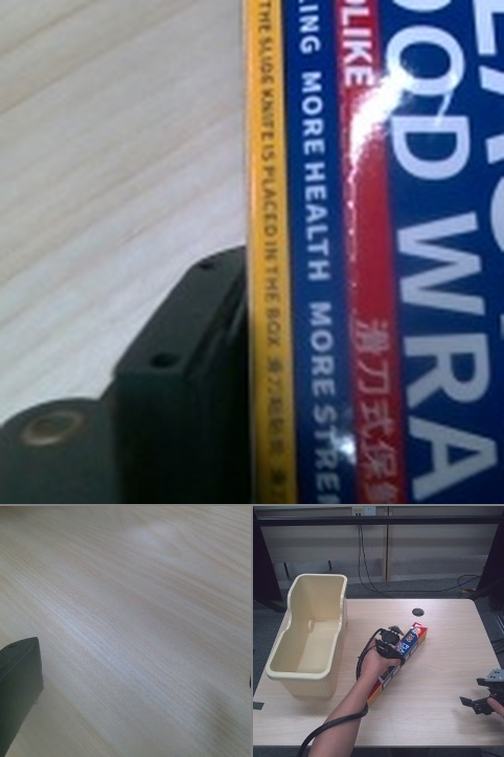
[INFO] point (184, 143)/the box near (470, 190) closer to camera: box near (470, 190)
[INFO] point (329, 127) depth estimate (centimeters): 9
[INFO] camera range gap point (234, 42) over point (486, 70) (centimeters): 6
